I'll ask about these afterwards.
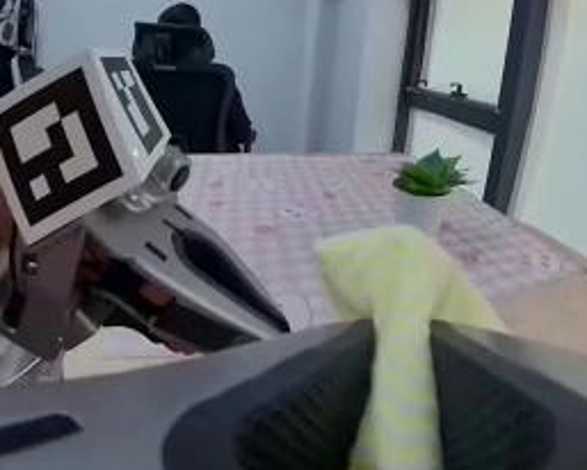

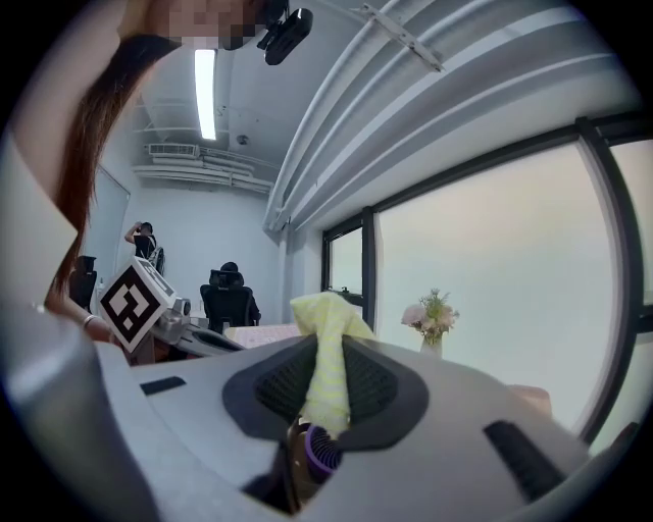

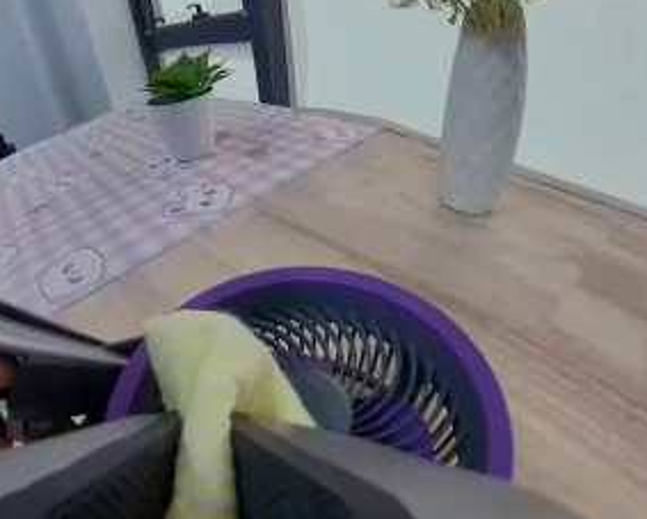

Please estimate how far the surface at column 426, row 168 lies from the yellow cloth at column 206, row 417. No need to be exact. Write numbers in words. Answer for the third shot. forty-three centimetres
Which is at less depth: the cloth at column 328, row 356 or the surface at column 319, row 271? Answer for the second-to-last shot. the cloth at column 328, row 356
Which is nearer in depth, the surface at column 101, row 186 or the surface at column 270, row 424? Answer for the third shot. the surface at column 270, row 424
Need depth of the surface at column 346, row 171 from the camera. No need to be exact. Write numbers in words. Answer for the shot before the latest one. one hundred twenty-five centimetres
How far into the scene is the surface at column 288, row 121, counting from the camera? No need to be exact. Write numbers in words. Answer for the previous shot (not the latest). one hundred seventy centimetres
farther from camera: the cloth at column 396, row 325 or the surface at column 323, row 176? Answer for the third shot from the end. the surface at column 323, row 176
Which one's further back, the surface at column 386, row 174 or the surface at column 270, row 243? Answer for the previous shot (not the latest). the surface at column 270, row 243
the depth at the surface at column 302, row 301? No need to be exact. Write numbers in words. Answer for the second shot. thirteen centimetres
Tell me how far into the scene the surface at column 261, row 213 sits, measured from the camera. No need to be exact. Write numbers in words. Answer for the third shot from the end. seventy centimetres
